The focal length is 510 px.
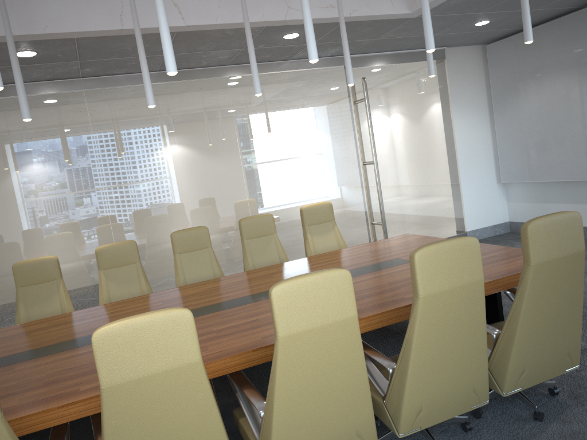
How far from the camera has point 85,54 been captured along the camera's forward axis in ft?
18.7

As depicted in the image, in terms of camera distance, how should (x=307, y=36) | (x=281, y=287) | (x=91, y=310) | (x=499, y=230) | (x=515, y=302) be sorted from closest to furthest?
(x=281, y=287), (x=515, y=302), (x=307, y=36), (x=91, y=310), (x=499, y=230)

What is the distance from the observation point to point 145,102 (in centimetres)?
715

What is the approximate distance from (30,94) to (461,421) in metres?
6.30

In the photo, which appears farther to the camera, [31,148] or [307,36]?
[31,148]

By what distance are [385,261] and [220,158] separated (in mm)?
3632

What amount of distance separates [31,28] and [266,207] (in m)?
4.08

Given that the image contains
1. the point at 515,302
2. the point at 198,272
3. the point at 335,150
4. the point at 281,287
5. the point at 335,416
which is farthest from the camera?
the point at 335,150

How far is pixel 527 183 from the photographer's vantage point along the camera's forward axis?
907 centimetres

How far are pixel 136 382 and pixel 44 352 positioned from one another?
1.83 m

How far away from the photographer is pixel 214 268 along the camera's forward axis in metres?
5.74

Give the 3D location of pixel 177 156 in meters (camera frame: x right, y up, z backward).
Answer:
(-1.67, 0.92, -7.35)

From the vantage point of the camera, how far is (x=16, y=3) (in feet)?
15.2

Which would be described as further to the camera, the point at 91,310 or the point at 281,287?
the point at 91,310

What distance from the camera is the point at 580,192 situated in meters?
8.10

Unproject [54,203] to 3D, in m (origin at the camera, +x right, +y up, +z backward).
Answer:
(-3.19, 0.23, -6.80)

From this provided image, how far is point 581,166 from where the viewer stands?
25.4 feet

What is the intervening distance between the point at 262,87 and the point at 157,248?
9.46 feet

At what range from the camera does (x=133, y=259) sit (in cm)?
549

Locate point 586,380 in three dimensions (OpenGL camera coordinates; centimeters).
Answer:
(220, -120, -382)

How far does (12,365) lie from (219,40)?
416cm

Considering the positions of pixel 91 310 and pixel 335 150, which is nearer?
pixel 91 310

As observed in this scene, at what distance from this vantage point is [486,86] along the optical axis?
9298 millimetres
